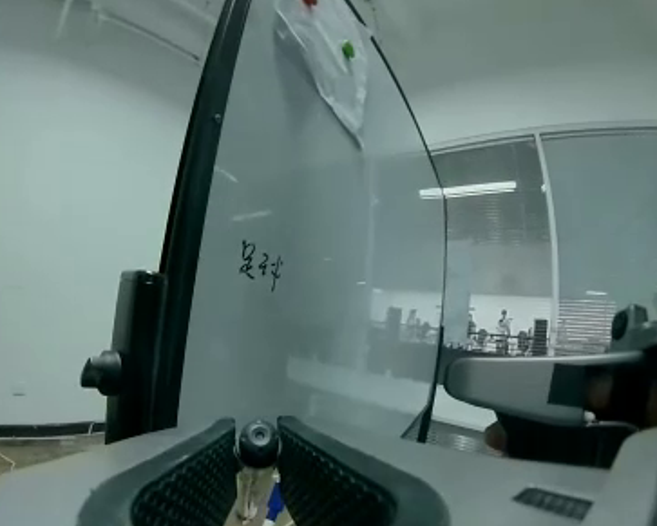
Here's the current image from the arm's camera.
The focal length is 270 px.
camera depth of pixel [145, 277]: 11.7 centimetres
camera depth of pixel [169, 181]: 192.2 centimetres
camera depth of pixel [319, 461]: 7.7 centimetres
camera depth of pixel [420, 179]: 79.3 centimetres
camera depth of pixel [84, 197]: 135.3 centimetres
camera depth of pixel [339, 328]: 32.1 centimetres
